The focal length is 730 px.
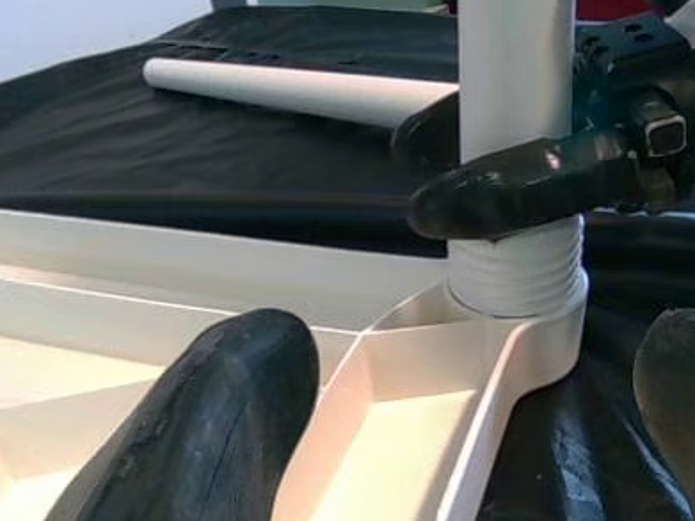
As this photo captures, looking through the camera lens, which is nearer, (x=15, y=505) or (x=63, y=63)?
(x=15, y=505)

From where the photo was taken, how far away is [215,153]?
19.14 inches

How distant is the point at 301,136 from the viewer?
491mm

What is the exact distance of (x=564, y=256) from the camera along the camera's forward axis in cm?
23.5

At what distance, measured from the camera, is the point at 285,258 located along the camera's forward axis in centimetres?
28.9

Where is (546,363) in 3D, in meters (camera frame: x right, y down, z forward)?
(0.070, 0.036, 0.245)

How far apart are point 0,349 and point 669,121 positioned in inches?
10.63

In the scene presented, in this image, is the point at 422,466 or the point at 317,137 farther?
the point at 317,137

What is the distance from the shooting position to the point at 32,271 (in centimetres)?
34.4

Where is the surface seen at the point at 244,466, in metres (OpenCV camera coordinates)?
(-0.010, 0.021, 0.075)

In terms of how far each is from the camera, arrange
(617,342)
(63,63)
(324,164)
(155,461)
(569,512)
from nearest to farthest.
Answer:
(155,461) → (569,512) → (617,342) → (324,164) → (63,63)

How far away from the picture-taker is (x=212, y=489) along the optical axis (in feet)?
0.219

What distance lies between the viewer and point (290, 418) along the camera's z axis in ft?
0.304

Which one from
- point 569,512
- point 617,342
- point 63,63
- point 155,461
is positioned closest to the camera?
point 155,461

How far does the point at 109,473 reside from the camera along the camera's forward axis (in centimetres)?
6.5

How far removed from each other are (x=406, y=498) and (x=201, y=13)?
2.678 ft

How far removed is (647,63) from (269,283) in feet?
0.541

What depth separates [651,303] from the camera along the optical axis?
0.286 m

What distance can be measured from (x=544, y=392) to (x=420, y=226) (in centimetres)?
7.7

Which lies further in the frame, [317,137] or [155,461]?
[317,137]

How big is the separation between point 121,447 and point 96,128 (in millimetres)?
536

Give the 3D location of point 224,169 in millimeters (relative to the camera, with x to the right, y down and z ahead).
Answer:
(-76, -56, 460)

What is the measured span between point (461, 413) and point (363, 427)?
3.3 cm
